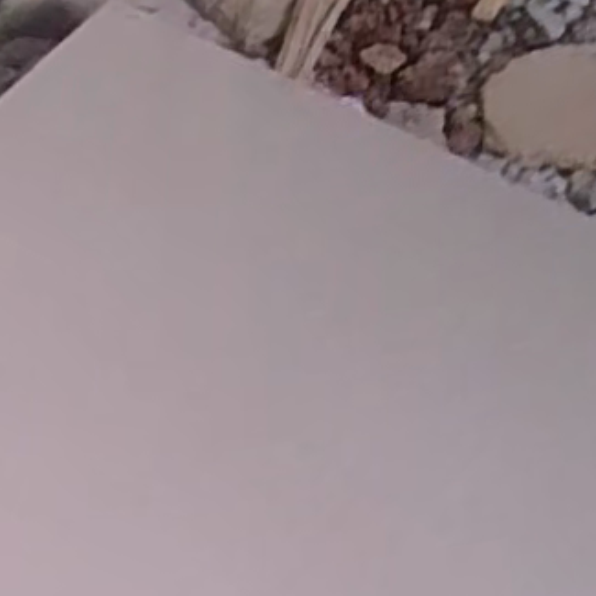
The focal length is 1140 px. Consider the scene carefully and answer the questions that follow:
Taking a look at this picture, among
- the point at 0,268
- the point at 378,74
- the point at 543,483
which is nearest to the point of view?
the point at 543,483

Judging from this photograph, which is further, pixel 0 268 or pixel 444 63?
pixel 444 63

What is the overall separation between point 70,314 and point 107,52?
141 millimetres

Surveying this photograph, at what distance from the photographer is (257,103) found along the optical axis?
1.868 feet

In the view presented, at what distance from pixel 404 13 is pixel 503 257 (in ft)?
0.805

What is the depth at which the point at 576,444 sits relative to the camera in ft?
1.628

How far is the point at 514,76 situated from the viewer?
0.676m

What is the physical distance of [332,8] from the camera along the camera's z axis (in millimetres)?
706

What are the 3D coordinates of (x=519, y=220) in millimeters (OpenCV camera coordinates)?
(105, -37, 536)

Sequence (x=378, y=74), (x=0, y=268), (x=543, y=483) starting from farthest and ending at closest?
(x=378, y=74) > (x=0, y=268) > (x=543, y=483)

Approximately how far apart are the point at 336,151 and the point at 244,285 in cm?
8.3

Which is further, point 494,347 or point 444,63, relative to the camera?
point 444,63

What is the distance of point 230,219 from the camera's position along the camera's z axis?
1.793 feet

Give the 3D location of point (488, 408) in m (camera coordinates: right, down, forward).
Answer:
(0.085, 0.049, 0.507)

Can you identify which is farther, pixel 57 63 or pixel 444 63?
pixel 444 63

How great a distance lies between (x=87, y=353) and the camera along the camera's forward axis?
1.744 ft

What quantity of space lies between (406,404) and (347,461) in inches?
1.43

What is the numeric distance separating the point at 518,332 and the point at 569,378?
0.031 m

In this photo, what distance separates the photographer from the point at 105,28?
593 millimetres

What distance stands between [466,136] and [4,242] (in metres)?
0.264

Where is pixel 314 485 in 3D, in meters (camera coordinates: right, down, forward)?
(0.007, 0.082, 0.506)

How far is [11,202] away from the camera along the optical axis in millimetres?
552

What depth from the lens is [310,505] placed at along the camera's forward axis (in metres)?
0.503
